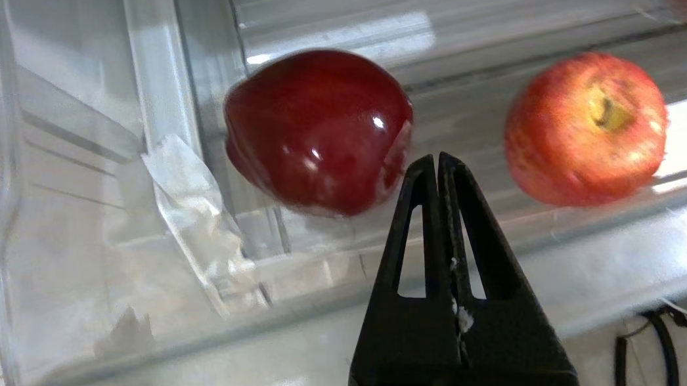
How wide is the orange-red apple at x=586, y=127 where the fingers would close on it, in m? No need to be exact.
roughly 0.07 m
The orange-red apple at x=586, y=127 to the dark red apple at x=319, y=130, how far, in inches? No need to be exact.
roughly 5 in
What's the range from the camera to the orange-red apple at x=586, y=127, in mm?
roughly 186 mm
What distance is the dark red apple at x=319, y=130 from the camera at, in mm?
roughly 177 mm
